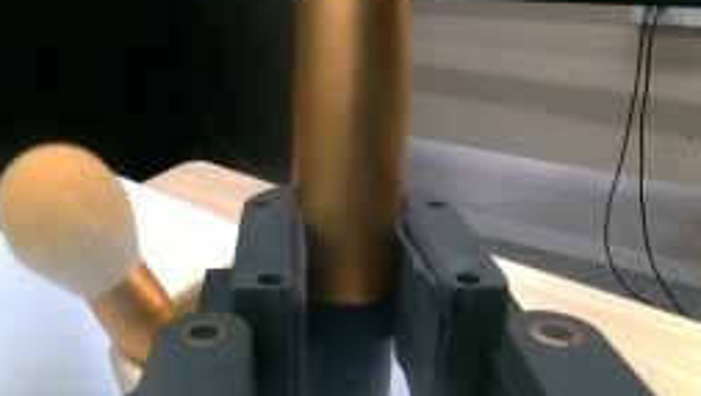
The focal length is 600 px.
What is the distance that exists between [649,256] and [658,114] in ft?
1.135

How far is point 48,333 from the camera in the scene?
1.269 ft

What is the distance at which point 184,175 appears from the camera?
0.631 meters

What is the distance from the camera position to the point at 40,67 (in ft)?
3.147

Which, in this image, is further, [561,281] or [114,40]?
[114,40]

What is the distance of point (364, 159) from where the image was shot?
79 millimetres

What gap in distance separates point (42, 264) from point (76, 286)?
0.013 m

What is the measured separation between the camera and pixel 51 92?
97.8 cm

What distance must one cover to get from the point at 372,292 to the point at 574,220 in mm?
1552

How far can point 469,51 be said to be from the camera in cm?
145.7

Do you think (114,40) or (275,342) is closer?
(275,342)

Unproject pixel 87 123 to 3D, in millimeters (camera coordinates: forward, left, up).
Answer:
(1040, 473, 135)

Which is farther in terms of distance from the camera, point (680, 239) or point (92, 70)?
point (680, 239)

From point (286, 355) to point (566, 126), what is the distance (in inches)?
56.52

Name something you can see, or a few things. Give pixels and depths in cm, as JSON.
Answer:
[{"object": "brush", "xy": [347, 148], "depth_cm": 7.8}]

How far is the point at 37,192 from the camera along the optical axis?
0.185m

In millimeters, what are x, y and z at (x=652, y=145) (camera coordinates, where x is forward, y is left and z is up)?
(1330, -630, 110)

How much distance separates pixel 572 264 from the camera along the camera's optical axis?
1.532m
